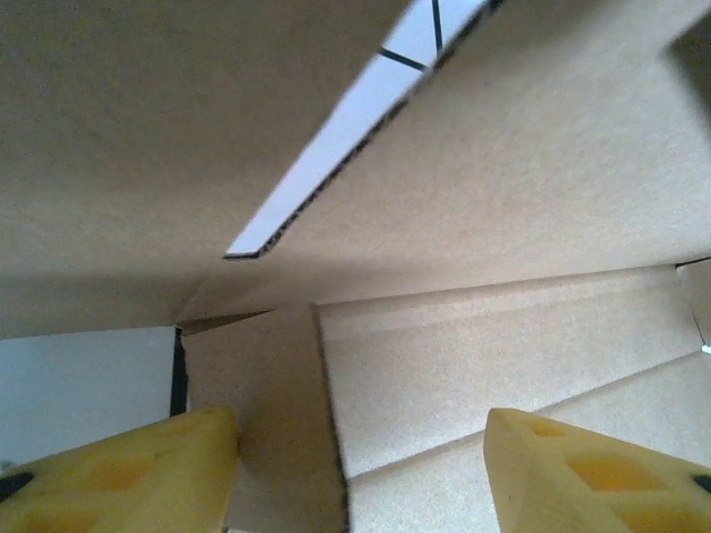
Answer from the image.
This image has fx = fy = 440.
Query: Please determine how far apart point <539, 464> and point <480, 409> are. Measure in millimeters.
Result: Roughly 73 millimeters.
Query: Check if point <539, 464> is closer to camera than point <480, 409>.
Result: Yes.
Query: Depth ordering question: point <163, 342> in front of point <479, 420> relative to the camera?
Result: Yes.
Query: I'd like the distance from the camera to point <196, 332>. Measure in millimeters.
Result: Roughly 111 millimeters.
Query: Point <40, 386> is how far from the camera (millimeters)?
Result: Roughly 96 millimeters.
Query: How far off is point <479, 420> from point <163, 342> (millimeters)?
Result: Roughly 97 millimeters.
